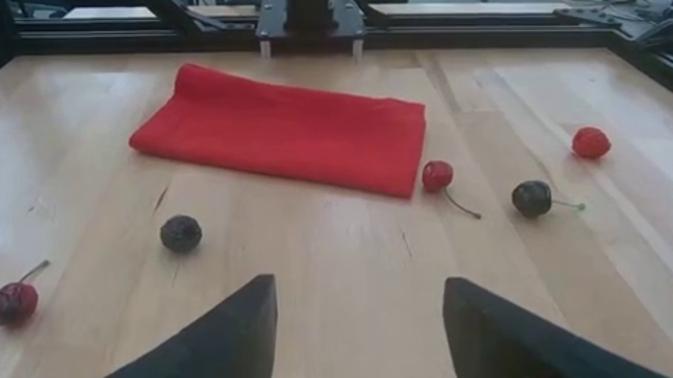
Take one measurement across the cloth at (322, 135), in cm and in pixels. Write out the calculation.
True size ~ 22.6 cm
Opposite edges: (161, 108), (421, 152)
Size in pixels = sqrt((421 - 161)**2 + (152 - 108)**2) = 264 px
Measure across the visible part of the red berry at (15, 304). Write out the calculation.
True size ~ 2.1 cm
Opposite edges: (0, 289), (28, 318)
Size in pixels = sqrt((28 - 0)**2 + (318 - 289)**2) = 40 px
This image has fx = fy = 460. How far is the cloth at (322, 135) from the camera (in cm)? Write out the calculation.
Distance = focal length * true size / size in pixels = 460 * 22.6 / 264 = 39.4 cm
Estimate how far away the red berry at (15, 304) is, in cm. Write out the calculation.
Distance = focal length * true size / size in pixels = 460 * 2.1 / 40 = 24.1 cm
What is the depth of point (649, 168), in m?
0.367
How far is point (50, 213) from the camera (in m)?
0.321
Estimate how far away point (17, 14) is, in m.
0.555
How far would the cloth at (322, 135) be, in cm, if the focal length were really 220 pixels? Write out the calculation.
Distance = focal length * true size / size in pixels = 220 * 22.6 / 264 = 18.8 cm
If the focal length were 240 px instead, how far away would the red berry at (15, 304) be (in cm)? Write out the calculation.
Distance = focal length * true size / size in pixels = 240 * 2.1 / 40 = 12.6 cm
